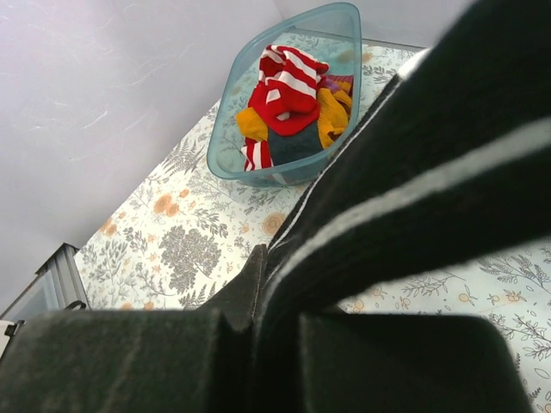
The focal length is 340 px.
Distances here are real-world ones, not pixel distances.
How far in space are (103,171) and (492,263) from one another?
2.389 feet

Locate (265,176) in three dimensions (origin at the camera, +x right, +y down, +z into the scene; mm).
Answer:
(-15, -48, 486)

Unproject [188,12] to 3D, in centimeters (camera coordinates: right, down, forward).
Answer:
(-17.8, -40.6, 68.7)

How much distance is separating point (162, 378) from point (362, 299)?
38.7 centimetres

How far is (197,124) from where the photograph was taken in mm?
763

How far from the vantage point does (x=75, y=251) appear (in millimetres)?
760

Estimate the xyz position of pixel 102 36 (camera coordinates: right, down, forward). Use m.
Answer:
(-0.322, -0.322, 0.620)

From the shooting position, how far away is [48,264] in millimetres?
768

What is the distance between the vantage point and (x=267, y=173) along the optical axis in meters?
0.461

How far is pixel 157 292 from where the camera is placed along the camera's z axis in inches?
21.85

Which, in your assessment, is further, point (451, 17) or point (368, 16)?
point (368, 16)

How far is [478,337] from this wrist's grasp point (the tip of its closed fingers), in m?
0.118

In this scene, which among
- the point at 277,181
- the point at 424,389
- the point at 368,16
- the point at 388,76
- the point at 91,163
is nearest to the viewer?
the point at 424,389

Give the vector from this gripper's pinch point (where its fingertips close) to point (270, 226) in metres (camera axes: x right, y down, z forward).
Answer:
(-0.006, 0.006, 0.360)

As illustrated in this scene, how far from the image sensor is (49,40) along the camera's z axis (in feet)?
1.898

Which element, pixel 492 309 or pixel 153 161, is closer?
pixel 492 309

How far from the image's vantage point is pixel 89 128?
26.72 inches

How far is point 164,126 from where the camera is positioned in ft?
2.509

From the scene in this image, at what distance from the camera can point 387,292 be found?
38.1 cm

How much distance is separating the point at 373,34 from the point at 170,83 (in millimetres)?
427

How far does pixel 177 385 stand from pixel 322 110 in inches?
19.29

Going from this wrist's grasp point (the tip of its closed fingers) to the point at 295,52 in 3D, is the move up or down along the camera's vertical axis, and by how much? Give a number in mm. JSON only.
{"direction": "up", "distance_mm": 237}

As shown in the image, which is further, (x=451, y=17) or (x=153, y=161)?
(x=153, y=161)

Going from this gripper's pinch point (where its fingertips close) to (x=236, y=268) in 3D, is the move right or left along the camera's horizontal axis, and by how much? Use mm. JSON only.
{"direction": "left", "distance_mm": 57}

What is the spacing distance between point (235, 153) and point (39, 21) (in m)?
0.396

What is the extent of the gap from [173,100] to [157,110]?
43 millimetres

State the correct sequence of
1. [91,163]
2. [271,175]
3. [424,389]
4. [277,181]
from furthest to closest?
1. [91,163]
2. [277,181]
3. [271,175]
4. [424,389]
